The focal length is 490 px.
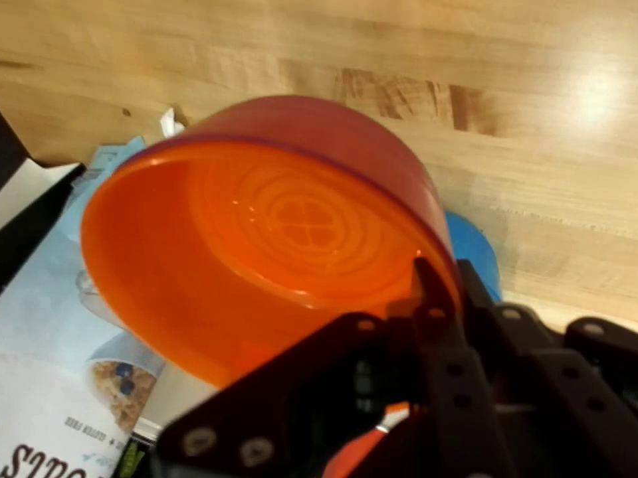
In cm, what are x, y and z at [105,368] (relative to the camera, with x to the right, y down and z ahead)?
(-13.0, 7.9, 31.1)

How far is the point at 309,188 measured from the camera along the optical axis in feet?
0.592

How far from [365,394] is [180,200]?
103 millimetres

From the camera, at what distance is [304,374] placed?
0.100m

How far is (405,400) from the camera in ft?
0.408

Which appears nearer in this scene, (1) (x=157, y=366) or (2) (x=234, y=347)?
(2) (x=234, y=347)

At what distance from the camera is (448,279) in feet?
0.433

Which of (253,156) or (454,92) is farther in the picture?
(454,92)

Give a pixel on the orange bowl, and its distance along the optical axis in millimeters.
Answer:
(306, 226), 194 millimeters

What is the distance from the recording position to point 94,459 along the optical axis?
0.978 feet

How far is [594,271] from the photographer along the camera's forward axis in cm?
29.3

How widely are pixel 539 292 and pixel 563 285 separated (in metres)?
0.019

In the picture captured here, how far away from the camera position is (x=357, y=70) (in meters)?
0.249

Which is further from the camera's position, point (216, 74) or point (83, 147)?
point (83, 147)

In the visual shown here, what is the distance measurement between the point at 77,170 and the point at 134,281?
0.897ft

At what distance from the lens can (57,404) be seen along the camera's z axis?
0.957ft

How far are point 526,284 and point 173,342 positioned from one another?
0.239 meters

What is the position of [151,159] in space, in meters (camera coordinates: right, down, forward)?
(-0.042, -0.020, 0.128)
